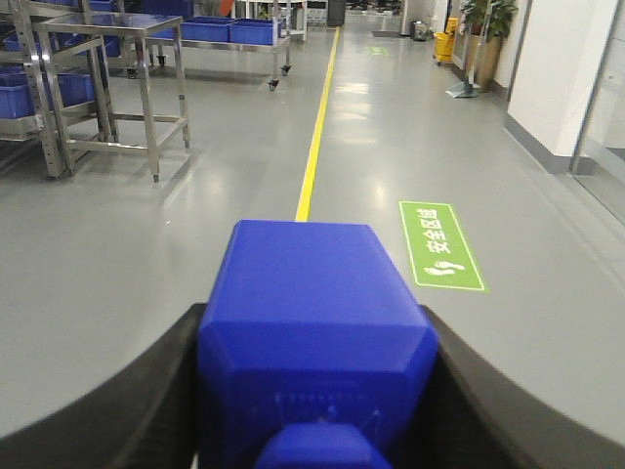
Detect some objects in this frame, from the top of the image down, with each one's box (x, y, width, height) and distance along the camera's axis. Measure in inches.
- stainless steel table: [36, 13, 153, 169], 89.6 in
- blue plastic bin: [0, 65, 24, 10], 103.6 in
- blue plastic bin: [0, 73, 34, 46], 90.9 in
- blue plastic bin: [58, 73, 37, 34], 116.5 in

